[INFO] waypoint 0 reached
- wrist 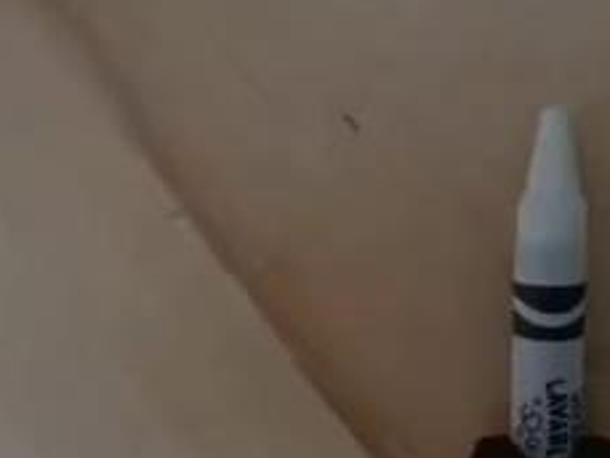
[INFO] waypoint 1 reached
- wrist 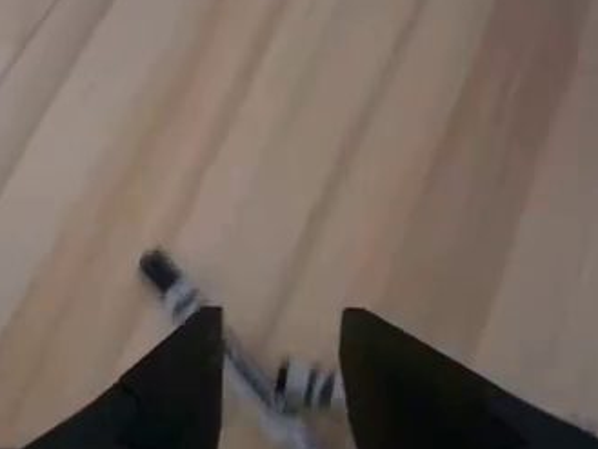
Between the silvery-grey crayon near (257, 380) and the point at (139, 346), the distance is 3 cm.
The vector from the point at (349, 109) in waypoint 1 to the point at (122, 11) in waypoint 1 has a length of 8 cm.
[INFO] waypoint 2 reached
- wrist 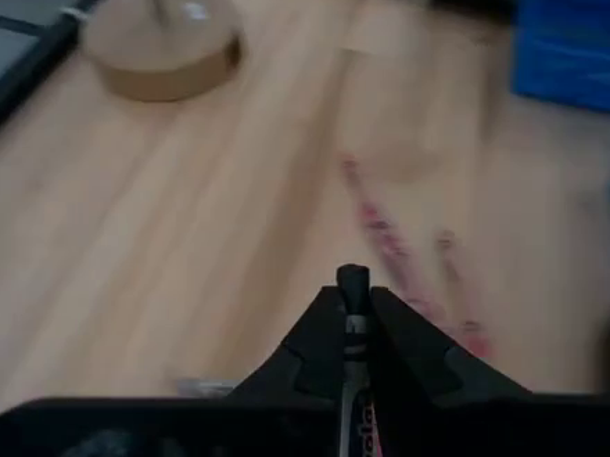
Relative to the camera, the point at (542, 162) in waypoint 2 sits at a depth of 36 cm.
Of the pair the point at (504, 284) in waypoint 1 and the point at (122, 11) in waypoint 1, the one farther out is the point at (122, 11) in waypoint 1.
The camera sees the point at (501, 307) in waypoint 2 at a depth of 29 cm.
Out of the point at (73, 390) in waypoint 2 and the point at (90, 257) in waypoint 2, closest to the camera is the point at (73, 390) in waypoint 2.
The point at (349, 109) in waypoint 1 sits 18 cm from the camera.
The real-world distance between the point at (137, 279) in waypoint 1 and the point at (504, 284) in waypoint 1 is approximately 10 cm.
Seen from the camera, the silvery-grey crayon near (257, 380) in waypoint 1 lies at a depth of 14 cm.
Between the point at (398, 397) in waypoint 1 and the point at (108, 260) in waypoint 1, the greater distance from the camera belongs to the point at (108, 260) in waypoint 1.
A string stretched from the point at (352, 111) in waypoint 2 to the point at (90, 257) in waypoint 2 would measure 24 cm.
